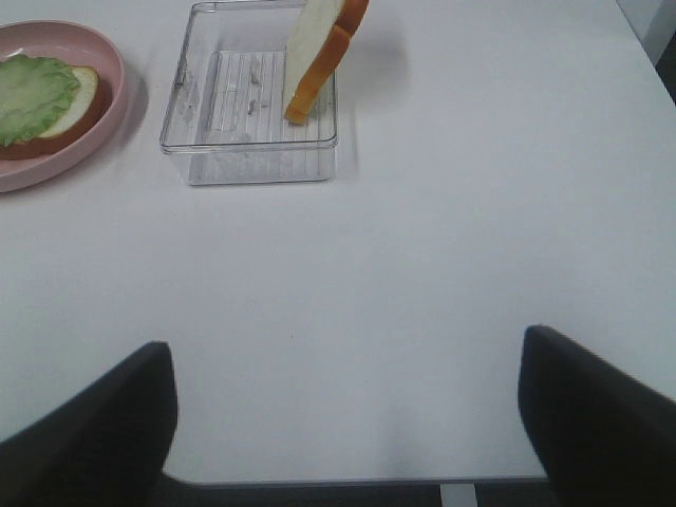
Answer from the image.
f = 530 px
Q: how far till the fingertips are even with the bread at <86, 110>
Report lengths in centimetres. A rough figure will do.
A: Approximately 36 cm.
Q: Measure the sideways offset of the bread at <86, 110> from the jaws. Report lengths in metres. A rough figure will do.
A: It comes to 0.21 m left.
